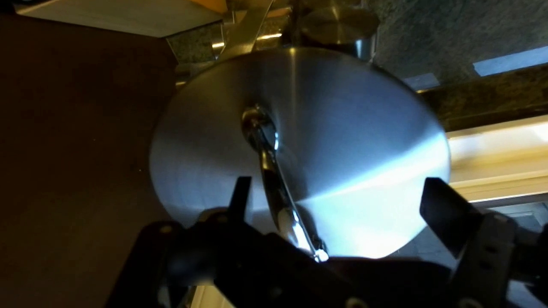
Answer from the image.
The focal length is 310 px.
Camera-to-curved shiny handle at pixel x=274, y=184 range?
A. 6 cm
B. 17 cm
C. 10 cm
B

Tell me the distance from the viewpoint to the surface at x=283, y=199.
A. 17 cm
B. 10 cm
A

the depth at the surface at x=135, y=158?
A. 37 cm
B. 17 cm
A

